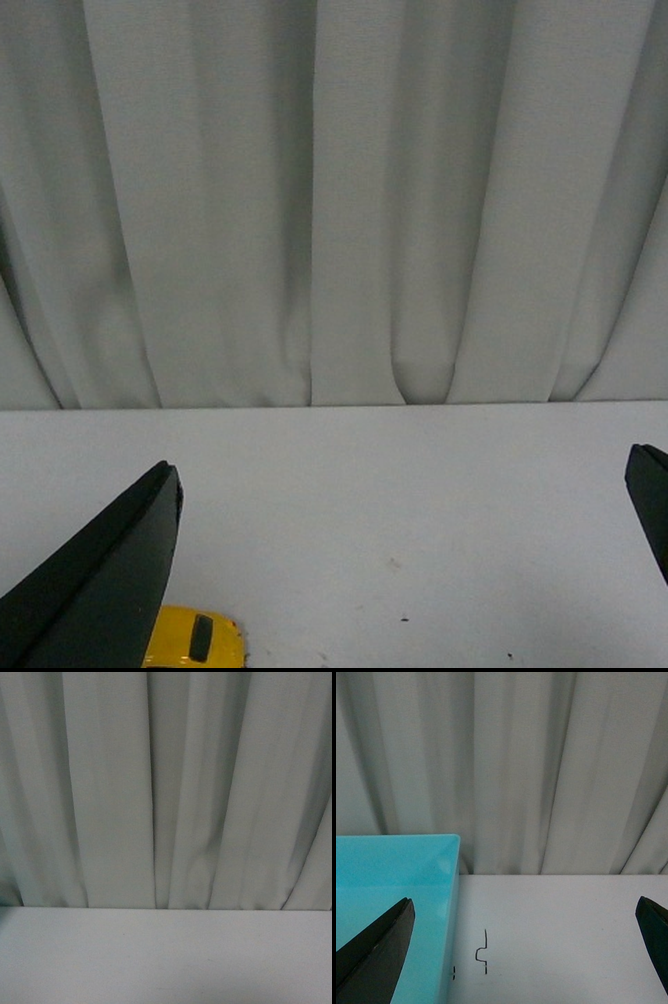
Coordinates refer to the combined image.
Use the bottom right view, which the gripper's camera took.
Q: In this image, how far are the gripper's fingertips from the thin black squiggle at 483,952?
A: About 31.3 cm
